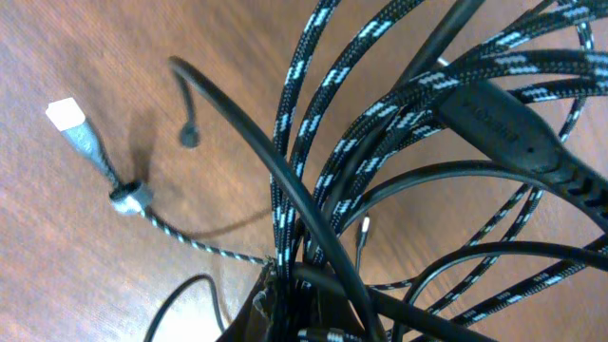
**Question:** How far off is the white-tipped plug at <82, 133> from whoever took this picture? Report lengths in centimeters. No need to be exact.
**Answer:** 20

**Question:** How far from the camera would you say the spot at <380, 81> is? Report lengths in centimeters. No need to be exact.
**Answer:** 27

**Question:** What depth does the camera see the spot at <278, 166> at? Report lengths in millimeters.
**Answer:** 80

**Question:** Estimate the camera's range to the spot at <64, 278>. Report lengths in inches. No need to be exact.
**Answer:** 8

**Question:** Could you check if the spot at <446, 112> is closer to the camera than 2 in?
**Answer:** No

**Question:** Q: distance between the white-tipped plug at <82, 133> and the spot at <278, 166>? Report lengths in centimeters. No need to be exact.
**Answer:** 18

